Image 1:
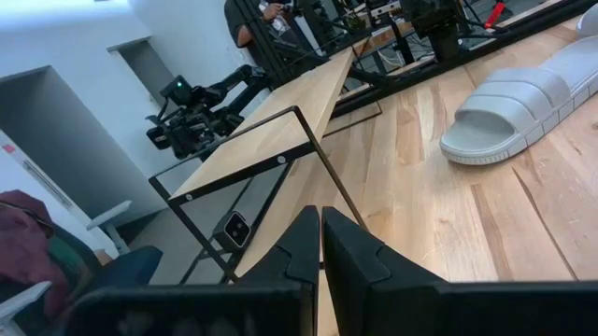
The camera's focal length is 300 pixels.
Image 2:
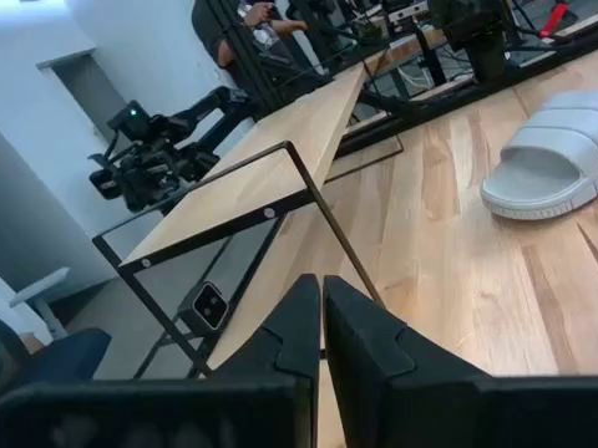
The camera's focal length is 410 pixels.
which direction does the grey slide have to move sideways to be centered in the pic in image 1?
left
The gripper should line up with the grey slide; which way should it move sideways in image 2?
right
